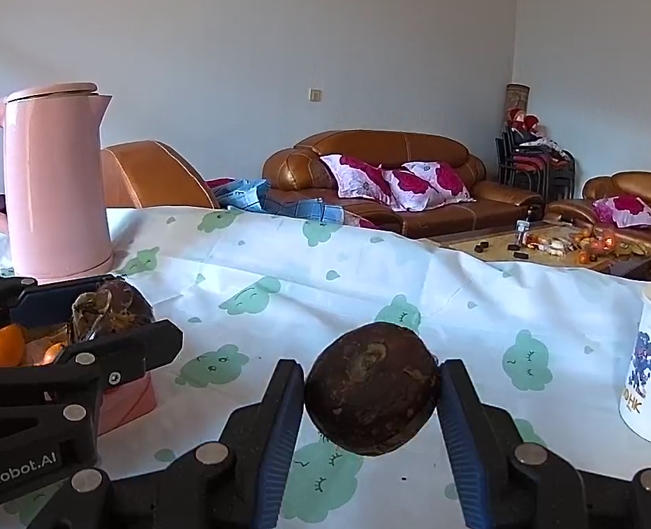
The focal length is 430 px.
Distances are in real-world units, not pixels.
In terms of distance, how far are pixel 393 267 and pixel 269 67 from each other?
2678 mm

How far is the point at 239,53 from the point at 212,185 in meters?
1.088

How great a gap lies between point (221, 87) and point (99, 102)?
2.366 metres

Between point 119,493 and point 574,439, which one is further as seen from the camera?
point 574,439

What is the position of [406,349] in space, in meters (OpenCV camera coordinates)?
(0.022, 0.023, 0.115)

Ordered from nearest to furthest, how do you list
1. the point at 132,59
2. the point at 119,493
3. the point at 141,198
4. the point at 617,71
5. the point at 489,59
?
the point at 119,493 → the point at 141,198 → the point at 132,59 → the point at 617,71 → the point at 489,59

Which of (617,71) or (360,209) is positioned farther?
(617,71)

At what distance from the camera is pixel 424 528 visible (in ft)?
0.583

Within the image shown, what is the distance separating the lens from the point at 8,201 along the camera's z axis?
0.416 m

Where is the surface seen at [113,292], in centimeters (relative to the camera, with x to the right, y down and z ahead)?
(-8.9, 1.2, 16.5)

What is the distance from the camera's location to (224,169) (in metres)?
2.726

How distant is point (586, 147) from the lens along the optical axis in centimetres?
357.8

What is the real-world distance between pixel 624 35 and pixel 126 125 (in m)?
4.353

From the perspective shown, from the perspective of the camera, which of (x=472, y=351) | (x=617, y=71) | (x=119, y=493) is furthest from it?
(x=617, y=71)

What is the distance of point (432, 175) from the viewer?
2.982 m

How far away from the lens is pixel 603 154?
3.440 meters

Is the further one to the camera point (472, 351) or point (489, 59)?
point (489, 59)

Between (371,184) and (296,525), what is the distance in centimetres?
243.4

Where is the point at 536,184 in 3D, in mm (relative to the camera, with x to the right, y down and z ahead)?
(1949, -753, 3604)

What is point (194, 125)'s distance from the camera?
252.4 cm

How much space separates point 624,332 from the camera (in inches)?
12.07

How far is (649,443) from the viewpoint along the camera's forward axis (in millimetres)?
214

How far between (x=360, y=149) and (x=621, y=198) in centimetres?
210.4
